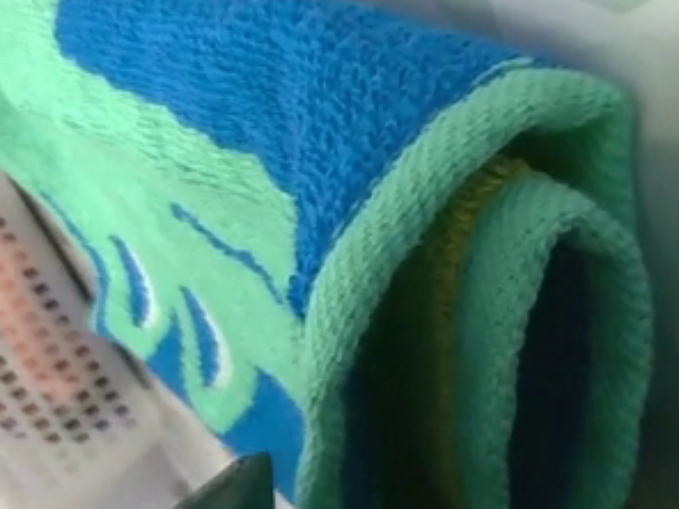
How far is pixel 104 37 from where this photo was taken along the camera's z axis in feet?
0.529

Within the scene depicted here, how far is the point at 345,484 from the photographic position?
0.321ft

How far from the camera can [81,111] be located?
0.183 m

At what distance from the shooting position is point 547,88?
8.3 centimetres

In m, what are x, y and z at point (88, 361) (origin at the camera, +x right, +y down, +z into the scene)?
(-0.145, 0.062, 0.532)

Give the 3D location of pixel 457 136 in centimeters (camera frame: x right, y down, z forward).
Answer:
(1.1, -1.1, 8.3)

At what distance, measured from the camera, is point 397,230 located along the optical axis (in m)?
0.085

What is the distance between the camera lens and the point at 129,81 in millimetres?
157

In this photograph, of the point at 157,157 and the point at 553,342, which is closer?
the point at 553,342

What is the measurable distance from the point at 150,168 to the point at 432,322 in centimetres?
9.6

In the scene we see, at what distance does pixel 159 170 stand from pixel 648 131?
4.10 inches

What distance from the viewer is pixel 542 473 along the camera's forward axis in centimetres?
10.1

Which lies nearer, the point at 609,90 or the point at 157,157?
the point at 609,90

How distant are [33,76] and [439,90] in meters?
0.132

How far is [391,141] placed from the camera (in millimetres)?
90

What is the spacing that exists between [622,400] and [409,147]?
0.035m

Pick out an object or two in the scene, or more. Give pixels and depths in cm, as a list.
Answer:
- towel (262, 102): 12.0 cm

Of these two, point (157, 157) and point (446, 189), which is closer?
point (446, 189)
